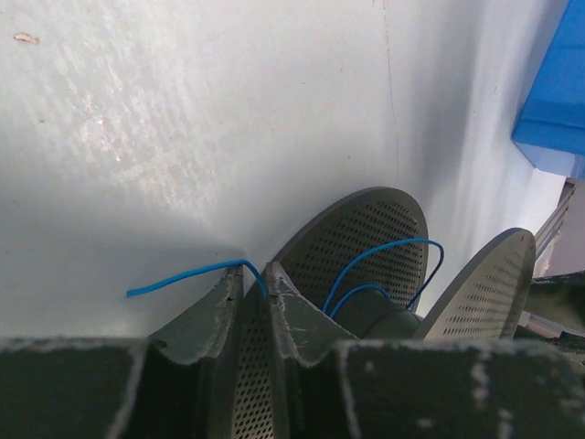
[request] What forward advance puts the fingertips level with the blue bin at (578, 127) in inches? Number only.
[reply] 6.0
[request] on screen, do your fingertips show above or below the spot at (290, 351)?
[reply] above
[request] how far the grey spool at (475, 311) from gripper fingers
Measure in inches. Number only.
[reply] 3.8
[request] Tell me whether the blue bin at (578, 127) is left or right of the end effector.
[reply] right
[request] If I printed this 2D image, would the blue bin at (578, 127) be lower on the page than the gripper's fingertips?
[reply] no
